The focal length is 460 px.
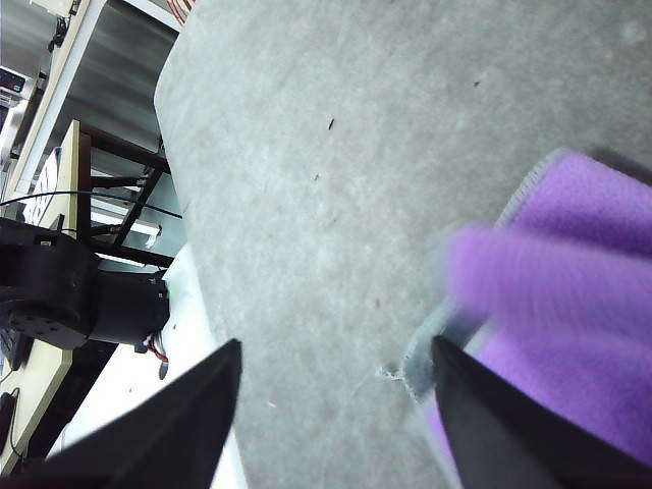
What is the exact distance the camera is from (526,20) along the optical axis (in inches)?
8.45

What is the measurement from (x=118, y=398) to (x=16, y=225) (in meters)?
0.200

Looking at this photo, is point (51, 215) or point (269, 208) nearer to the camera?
point (269, 208)

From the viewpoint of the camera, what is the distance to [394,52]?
280mm

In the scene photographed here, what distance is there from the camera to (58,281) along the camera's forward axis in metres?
0.364

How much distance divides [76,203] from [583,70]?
1.089 m

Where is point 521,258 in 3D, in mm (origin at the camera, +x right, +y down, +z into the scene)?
(63, 5, 156)

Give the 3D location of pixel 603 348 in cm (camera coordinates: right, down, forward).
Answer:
(8.3, 3.3, 14.4)

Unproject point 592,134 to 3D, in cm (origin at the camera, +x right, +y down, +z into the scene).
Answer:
(9.8, -4.1, 17.7)

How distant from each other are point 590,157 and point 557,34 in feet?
0.207

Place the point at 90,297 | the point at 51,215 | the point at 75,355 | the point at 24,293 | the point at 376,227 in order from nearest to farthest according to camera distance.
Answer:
the point at 376,227 → the point at 24,293 → the point at 90,297 → the point at 75,355 → the point at 51,215

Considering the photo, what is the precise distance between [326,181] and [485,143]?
114 millimetres

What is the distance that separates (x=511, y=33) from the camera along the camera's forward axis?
21.9 cm

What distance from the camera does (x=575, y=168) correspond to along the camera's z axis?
0.156 metres

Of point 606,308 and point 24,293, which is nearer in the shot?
point 606,308

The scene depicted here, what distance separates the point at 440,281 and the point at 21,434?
83.2 cm

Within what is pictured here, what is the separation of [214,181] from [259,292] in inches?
6.10

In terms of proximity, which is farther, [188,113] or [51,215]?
[51,215]

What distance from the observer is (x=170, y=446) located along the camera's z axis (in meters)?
0.082

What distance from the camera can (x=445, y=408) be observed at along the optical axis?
0.364 feet

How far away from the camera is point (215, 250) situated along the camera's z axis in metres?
0.393

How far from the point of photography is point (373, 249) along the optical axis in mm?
249

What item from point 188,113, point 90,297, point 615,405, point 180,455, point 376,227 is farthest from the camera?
point 188,113
